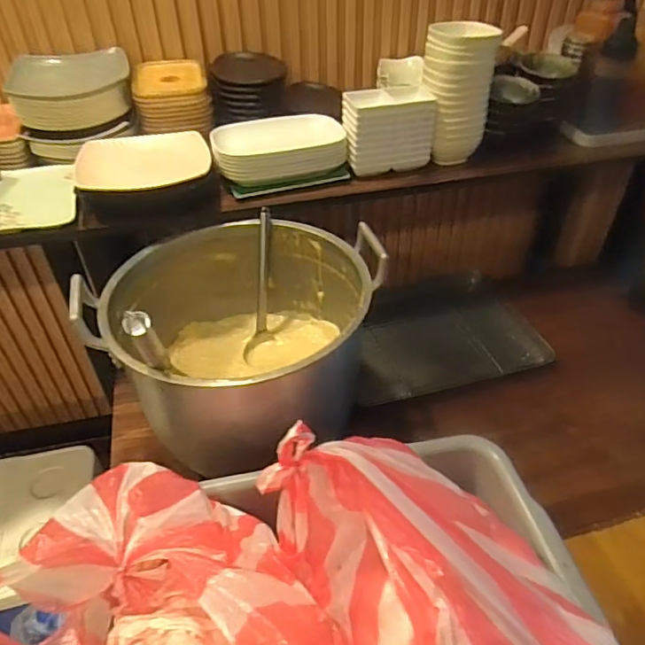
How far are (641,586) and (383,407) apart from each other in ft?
1.389

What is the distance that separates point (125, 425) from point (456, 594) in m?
0.732

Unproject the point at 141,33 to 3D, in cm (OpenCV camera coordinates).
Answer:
(-35.0, -55.8, 103.6)

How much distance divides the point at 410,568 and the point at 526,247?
131.5 cm

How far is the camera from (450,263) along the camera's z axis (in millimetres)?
1563

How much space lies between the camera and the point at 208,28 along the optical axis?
3.471ft

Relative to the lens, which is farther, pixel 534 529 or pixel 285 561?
pixel 534 529

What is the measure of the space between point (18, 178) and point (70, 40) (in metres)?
0.298

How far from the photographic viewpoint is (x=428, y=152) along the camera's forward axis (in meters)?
0.941

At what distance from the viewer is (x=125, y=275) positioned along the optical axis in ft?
2.589

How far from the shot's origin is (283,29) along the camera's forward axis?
1081 mm

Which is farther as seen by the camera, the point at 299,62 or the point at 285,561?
the point at 299,62

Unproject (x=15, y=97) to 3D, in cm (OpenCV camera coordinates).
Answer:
(-51.2, -37.6, 89.5)

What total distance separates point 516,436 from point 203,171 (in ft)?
2.138

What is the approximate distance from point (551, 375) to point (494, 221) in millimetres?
655

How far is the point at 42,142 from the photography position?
0.945 metres

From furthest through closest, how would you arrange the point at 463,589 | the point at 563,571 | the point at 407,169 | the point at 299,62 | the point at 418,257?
the point at 418,257
the point at 299,62
the point at 407,169
the point at 563,571
the point at 463,589

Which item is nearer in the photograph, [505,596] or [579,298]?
[505,596]

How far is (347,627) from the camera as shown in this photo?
17.71 inches

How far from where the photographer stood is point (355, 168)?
3.074 feet

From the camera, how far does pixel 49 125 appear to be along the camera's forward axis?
926 millimetres

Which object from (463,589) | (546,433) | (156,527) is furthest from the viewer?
(546,433)

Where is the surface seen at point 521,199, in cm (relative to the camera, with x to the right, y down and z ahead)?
(55.1, -34.0, 148.8)
